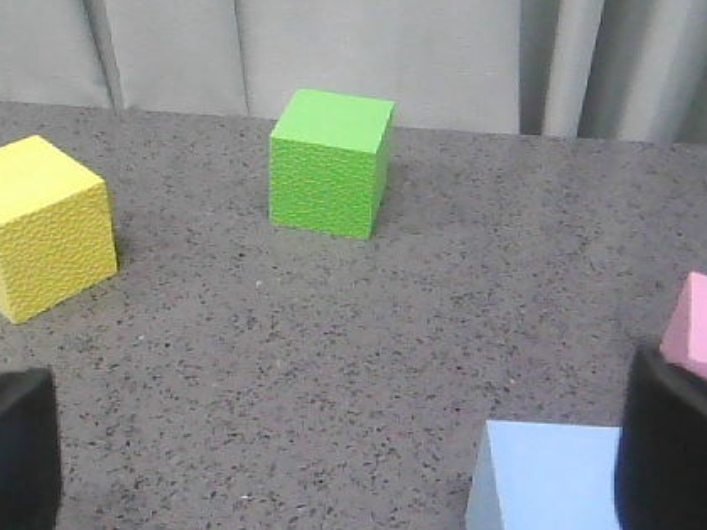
| proximity winner pixel (206, 326) vs pixel (262, 215) | pixel (206, 326) |
| pixel (444, 70) camera range | 563mm |
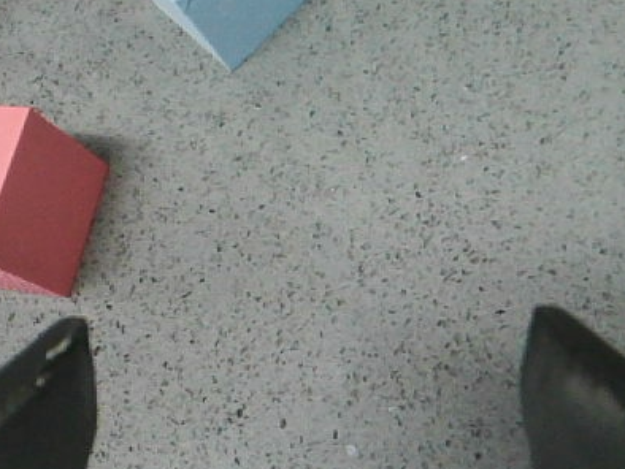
| pixel (214, 303) camera range | 320mm |
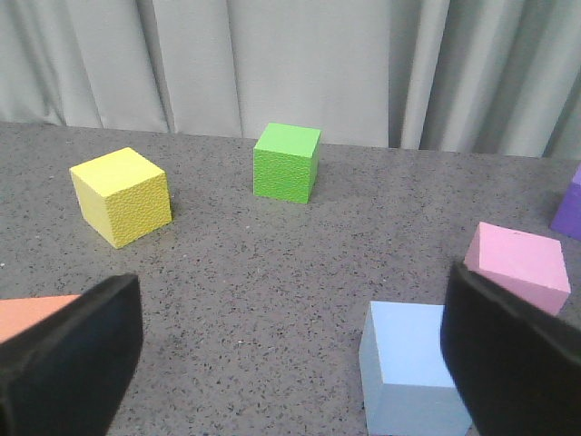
| pixel (546, 183) camera range | 540mm |
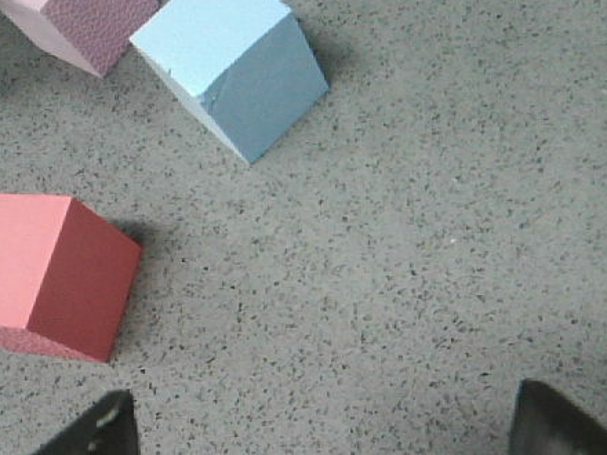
| pixel (487, 184) camera range | 312mm |
